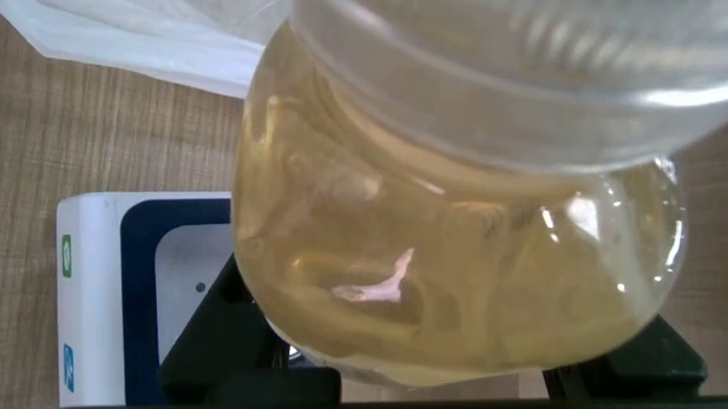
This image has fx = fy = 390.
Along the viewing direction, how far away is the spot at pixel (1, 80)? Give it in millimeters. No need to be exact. 174
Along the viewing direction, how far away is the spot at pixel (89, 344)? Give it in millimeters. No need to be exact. 136
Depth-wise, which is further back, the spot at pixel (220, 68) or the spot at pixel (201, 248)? spot at pixel (220, 68)
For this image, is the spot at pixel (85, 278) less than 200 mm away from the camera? yes
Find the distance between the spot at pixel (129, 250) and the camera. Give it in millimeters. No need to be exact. 145
